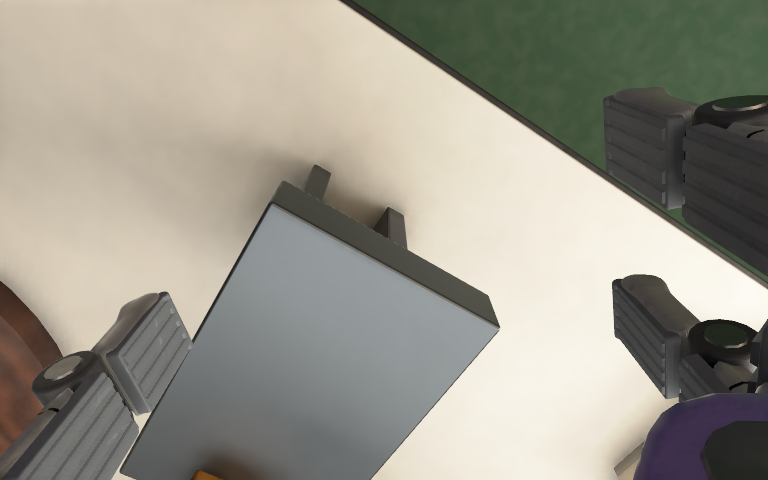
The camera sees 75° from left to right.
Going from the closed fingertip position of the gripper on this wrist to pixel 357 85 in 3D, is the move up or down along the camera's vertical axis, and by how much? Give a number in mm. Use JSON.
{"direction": "up", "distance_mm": 134}

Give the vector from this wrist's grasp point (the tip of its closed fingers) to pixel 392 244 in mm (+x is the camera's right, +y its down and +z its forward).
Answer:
(4, -8, 113)

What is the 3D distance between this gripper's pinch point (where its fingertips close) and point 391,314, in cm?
10.2

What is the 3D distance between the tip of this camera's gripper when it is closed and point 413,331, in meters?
0.110

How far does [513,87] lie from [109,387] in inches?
52.11

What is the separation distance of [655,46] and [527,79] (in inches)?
12.80

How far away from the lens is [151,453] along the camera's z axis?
284mm

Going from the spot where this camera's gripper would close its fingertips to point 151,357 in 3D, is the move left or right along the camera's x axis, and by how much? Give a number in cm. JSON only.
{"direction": "left", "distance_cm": 6.3}

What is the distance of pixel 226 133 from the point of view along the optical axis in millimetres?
416

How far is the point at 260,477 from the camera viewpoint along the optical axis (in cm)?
29.3

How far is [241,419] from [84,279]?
294 millimetres

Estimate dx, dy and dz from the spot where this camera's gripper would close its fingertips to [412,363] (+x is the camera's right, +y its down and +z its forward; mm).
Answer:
(14, 54, 111)

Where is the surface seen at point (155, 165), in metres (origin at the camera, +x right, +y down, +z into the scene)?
(-0.196, -0.064, 0.427)

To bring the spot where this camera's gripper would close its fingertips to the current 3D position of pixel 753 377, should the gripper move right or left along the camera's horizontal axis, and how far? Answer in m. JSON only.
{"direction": "right", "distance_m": 0.034}

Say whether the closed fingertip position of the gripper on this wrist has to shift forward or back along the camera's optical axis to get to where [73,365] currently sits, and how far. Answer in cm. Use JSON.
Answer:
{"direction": "back", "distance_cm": 2.9}

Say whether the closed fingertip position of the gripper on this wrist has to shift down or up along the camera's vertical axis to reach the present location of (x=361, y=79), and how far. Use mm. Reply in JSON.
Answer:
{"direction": "up", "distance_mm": 139}

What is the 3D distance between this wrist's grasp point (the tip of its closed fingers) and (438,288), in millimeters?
104

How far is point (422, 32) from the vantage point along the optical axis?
1.243 meters

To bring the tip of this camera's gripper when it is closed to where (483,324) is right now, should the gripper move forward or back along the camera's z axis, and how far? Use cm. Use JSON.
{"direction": "forward", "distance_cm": 10.2}

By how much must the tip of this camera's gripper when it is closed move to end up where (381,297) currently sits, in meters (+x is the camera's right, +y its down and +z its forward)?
(-0.002, 0.018, 0.095)
